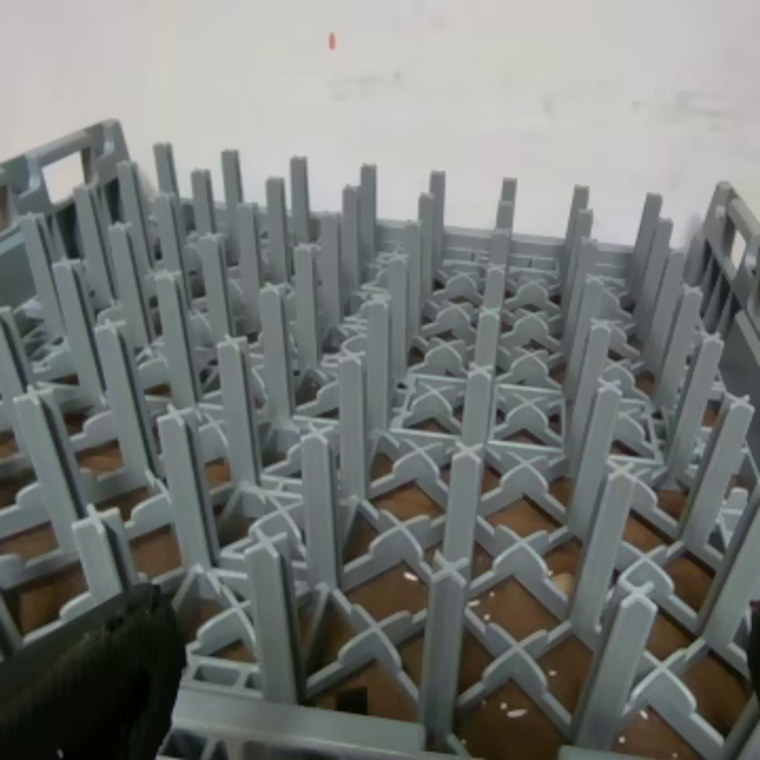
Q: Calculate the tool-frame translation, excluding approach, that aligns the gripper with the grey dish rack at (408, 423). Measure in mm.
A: 27 mm to the left; 113 mm down
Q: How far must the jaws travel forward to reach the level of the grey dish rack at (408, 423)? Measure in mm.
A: About 255 mm
